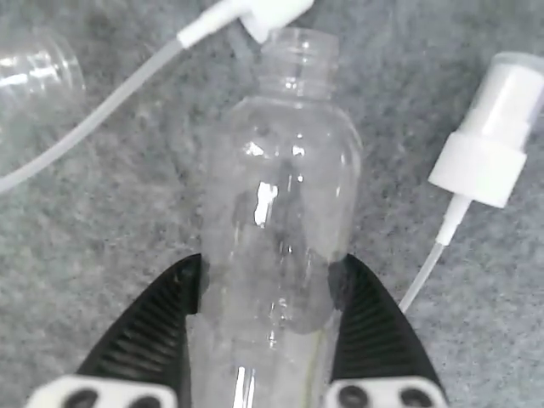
Which is the more distant of point (359, 338) and point (527, 280)? Answer: point (527, 280)
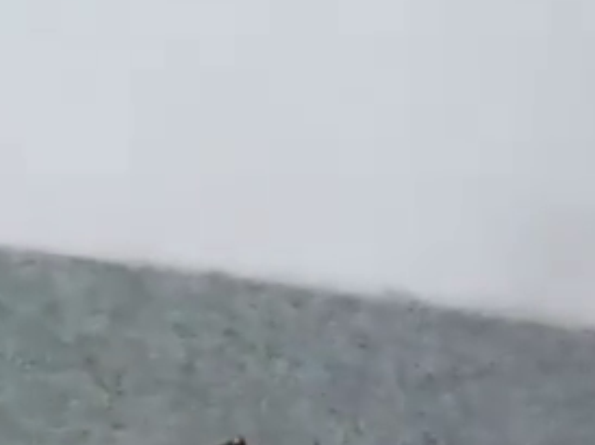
Which is the more distant of point (378, 298) and point (546, 142)? Answer: point (378, 298)
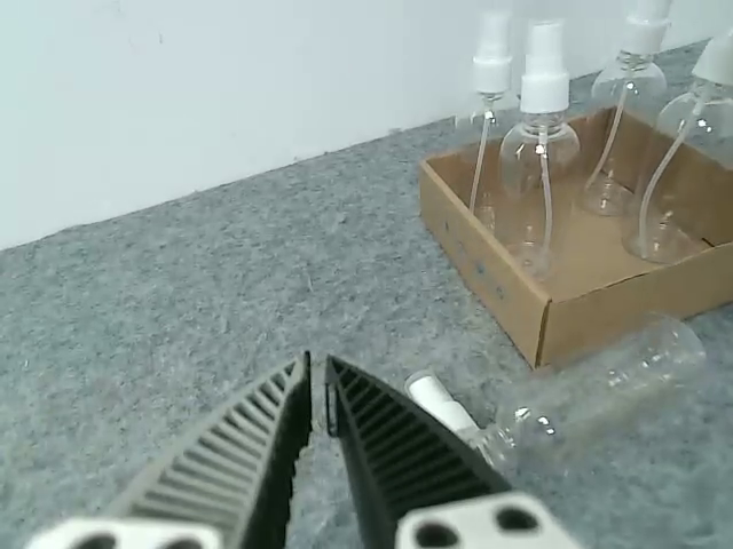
Which is the more distant of the cardboard box @ (487, 276) and point (297, 120)? Answer: point (297, 120)
